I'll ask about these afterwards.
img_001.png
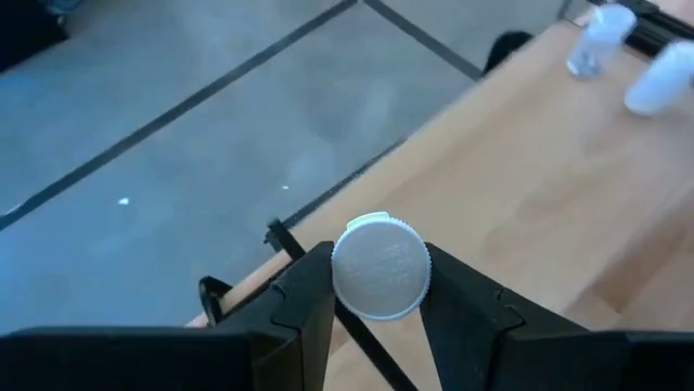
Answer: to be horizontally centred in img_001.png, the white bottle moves left.
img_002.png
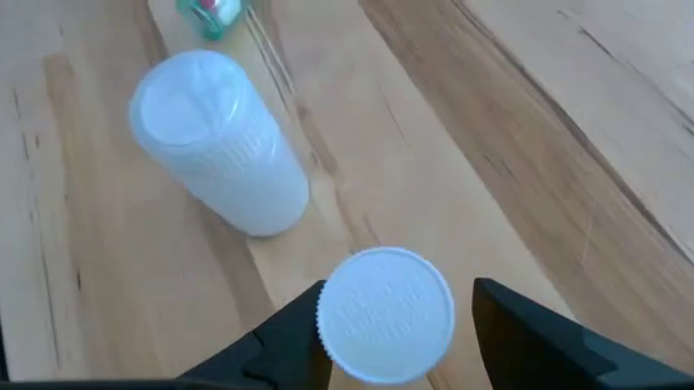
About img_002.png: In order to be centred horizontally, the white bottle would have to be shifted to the right.
